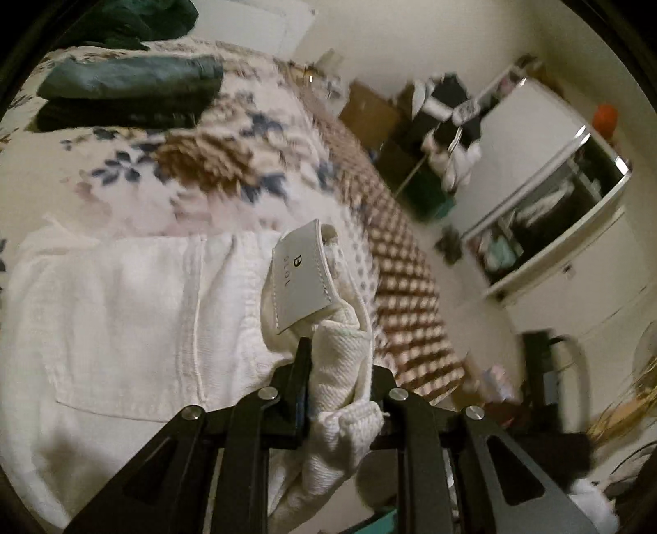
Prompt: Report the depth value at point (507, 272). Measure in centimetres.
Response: 197.9 centimetres, roughly.

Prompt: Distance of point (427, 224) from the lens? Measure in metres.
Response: I'd estimate 2.114 metres.

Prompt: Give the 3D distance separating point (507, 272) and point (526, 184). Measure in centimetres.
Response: The distance is about 85.4 centimetres.

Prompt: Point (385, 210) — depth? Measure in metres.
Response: I'd estimate 0.584 metres.

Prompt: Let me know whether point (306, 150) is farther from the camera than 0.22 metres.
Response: Yes.

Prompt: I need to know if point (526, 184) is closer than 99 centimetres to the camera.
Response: No.

